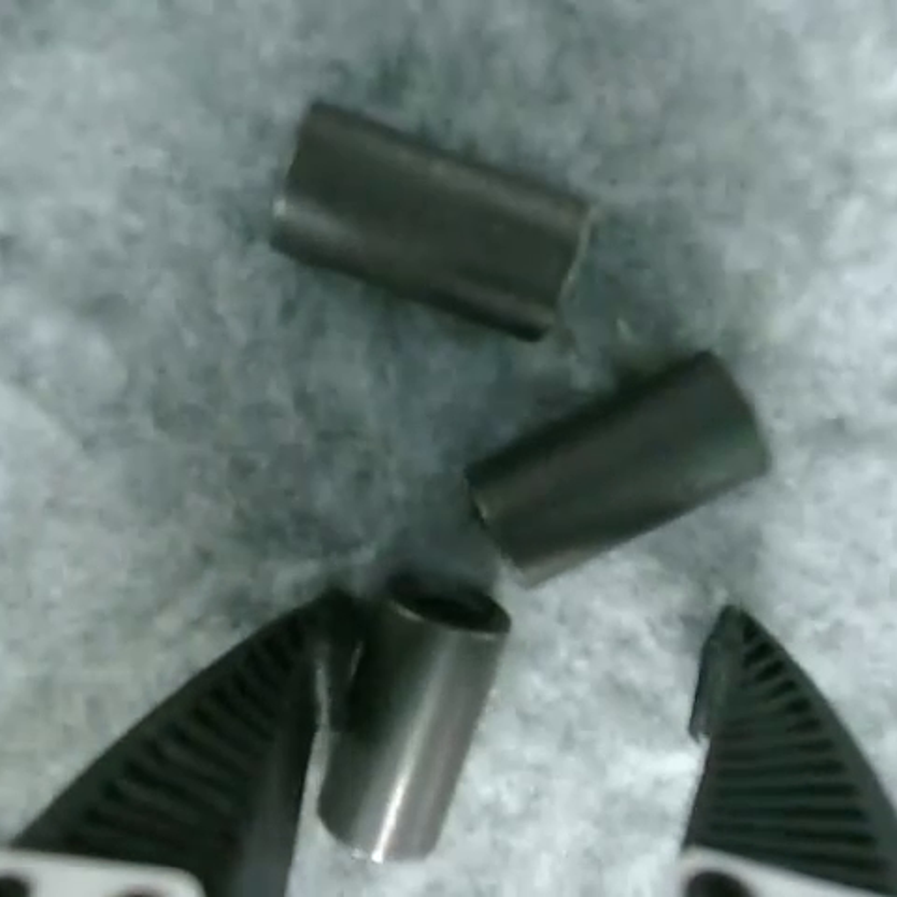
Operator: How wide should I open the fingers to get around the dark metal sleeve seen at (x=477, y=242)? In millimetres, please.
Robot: 15 millimetres
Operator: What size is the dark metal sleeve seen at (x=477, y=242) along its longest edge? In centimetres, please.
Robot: 3 centimetres
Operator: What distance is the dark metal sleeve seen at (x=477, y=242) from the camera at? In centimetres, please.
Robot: 9 centimetres
